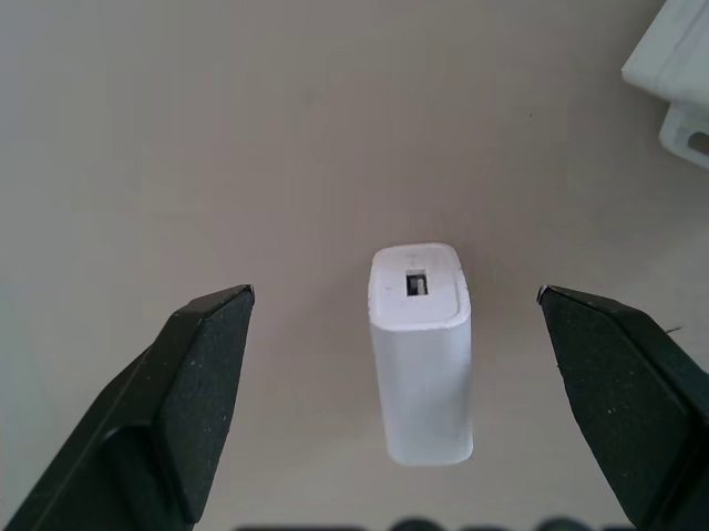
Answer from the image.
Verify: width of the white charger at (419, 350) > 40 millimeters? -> no
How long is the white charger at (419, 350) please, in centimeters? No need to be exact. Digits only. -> 6
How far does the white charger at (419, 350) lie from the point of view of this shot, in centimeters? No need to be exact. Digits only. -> 10
